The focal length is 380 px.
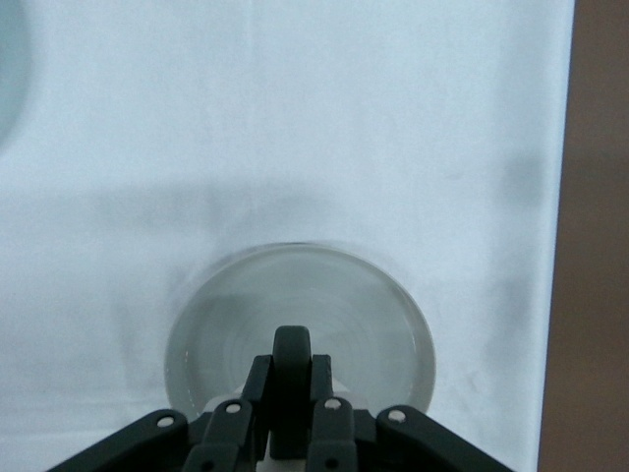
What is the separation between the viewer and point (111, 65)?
0.760ft

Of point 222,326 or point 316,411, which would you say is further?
point 222,326

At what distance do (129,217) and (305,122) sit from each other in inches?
5.17

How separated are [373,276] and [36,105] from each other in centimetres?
24.1

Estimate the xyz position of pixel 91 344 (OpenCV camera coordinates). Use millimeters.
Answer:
(-159, 76, 267)

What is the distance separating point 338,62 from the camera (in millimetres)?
233

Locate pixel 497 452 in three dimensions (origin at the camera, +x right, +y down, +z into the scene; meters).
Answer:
(0.138, 0.164, 0.287)

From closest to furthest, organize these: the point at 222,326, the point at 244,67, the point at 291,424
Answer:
the point at 291,424 < the point at 244,67 < the point at 222,326

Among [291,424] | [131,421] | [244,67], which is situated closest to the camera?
[291,424]

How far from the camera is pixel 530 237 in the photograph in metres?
0.256

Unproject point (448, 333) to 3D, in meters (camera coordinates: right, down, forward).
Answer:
(0.093, 0.068, 0.268)

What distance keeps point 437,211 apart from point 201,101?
0.167m

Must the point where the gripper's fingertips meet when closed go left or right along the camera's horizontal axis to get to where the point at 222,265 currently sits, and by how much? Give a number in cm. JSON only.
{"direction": "left", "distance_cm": 5.3}

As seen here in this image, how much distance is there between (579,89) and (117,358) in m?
0.359

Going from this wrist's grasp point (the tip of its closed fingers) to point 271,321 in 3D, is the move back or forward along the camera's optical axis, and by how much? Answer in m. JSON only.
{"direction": "forward", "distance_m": 0.094}

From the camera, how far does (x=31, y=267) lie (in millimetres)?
255

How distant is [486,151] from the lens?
0.245 m

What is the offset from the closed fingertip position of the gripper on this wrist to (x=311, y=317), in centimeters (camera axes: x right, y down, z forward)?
(0.7, -0.6, 9.3)

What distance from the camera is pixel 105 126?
0.239 m

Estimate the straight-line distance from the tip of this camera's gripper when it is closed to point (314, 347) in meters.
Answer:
0.100

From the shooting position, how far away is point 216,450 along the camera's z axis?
3.55 inches

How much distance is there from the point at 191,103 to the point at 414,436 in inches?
8.65

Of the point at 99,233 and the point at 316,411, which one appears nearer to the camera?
the point at 316,411

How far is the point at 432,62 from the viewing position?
0.234m

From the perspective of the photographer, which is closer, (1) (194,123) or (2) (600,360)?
(1) (194,123)

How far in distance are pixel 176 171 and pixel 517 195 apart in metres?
0.224

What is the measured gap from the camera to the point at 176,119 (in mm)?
239
